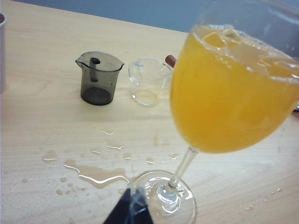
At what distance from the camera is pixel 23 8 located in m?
0.54

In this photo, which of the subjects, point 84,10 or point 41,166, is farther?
point 84,10

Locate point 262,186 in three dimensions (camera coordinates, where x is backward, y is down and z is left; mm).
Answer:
(-287, 99, -147)

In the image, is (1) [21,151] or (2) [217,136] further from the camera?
(1) [21,151]

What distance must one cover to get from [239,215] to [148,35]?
1.791ft

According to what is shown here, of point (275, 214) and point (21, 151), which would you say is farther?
point (275, 214)

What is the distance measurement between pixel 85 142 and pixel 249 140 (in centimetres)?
19.5

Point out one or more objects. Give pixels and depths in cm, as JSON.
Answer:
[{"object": "goblet", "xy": [229, 89], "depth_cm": 10.4}]

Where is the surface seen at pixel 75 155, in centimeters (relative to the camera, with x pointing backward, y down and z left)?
(-24.2, 4.9, 8.9)

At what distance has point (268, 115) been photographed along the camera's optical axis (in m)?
0.11

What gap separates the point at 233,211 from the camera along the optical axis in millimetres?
243

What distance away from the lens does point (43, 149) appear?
236 mm

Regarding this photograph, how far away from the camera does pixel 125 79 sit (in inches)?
15.92

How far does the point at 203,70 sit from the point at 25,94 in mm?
276

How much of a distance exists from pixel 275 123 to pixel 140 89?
0.943 feet

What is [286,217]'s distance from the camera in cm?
25.8

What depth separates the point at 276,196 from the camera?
0.918 feet

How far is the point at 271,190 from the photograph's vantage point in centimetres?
28.6
